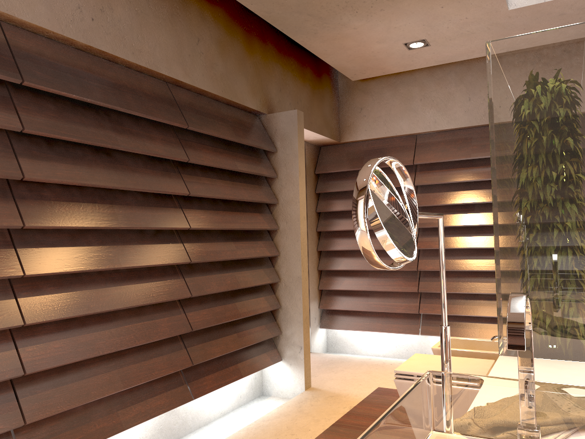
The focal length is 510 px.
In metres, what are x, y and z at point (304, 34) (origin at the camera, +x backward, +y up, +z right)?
(-3.56, 1.30, 0.08)

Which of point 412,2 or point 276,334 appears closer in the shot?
point 412,2

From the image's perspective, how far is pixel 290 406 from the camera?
3.25 m

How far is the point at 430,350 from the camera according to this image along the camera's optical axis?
4589 mm

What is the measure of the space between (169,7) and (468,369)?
246 centimetres

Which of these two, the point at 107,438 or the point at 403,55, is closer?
the point at 107,438

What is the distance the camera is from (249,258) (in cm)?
336

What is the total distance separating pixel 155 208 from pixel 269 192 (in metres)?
1.15

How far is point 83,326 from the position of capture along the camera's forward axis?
227 centimetres

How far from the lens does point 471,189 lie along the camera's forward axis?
171 inches

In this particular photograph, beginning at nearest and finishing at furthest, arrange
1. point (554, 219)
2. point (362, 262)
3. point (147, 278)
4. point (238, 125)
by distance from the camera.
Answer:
point (554, 219), point (147, 278), point (238, 125), point (362, 262)

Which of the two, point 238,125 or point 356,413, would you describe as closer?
point 356,413

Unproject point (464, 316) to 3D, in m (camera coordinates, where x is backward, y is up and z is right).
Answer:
(-4.37, -0.84, 1.48)

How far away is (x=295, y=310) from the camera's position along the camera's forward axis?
3617mm

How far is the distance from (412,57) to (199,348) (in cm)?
279

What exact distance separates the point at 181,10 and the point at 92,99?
100 centimetres

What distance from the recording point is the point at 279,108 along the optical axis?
393cm

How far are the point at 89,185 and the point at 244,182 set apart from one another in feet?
4.38

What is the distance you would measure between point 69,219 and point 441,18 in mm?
2635

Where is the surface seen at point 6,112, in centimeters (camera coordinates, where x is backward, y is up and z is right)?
(-196, 41, -111)

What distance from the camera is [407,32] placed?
11.7 ft

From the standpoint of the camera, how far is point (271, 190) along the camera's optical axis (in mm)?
3733

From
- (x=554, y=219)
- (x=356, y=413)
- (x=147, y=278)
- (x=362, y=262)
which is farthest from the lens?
(x=362, y=262)
